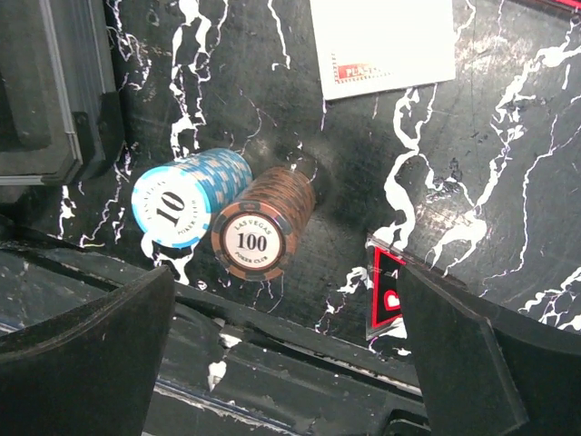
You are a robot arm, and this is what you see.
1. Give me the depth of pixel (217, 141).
About 9.5 inches.
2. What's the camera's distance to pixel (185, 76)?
About 9.2 inches.
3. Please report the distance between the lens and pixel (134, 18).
About 9.0 inches.
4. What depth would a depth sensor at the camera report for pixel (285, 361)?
About 11.2 inches.
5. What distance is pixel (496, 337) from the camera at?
About 3.1 inches.
